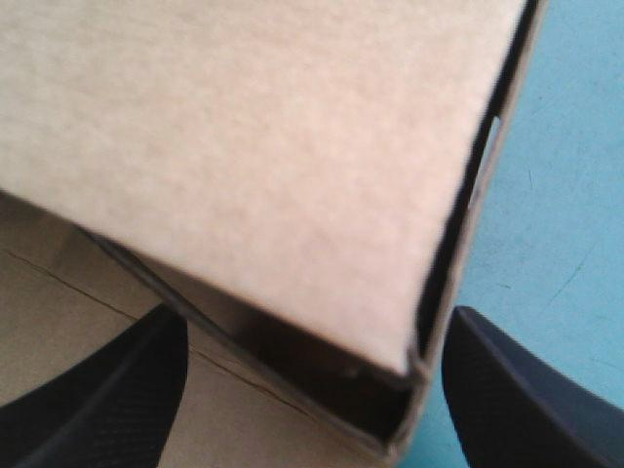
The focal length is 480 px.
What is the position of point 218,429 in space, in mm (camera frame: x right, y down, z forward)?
(-44, 104, 231)

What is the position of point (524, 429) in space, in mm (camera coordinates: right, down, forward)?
(36, 37, 81)

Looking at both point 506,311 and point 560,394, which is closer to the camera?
point 560,394

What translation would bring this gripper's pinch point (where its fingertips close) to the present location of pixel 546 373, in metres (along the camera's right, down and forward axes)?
(0.041, -0.003, -0.035)

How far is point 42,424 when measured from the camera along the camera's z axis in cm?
6.8

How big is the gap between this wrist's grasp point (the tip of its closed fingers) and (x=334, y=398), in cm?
12.2

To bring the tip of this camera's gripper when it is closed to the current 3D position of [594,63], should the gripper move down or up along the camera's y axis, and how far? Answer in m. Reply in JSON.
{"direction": "up", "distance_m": 0.122}

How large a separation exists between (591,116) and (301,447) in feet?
0.787

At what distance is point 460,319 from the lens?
0.110 m

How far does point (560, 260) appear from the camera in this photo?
24.7cm

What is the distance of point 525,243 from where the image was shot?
0.254 meters

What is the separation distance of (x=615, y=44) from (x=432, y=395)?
241 mm

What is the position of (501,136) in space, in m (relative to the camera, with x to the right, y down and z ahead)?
(0.109, -0.043, 0.276)

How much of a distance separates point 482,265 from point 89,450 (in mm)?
217

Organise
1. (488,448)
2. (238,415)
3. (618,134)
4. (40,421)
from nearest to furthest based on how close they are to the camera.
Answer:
(40,421) < (488,448) < (238,415) < (618,134)

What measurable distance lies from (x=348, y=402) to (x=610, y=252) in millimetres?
152

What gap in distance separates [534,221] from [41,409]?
246 millimetres

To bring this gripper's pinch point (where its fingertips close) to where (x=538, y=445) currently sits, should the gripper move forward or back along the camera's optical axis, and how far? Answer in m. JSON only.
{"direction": "back", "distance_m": 0.046}

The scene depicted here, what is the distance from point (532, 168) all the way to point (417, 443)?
15.9 centimetres

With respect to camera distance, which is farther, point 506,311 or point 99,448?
point 506,311

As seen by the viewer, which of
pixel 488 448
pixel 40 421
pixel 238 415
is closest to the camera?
pixel 40 421

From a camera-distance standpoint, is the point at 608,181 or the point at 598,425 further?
the point at 608,181

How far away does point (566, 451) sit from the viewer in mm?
67

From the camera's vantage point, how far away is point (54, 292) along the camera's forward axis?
0.896 ft

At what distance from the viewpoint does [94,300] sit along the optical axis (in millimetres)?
268

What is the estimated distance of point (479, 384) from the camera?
0.328ft

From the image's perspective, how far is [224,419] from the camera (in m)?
0.232
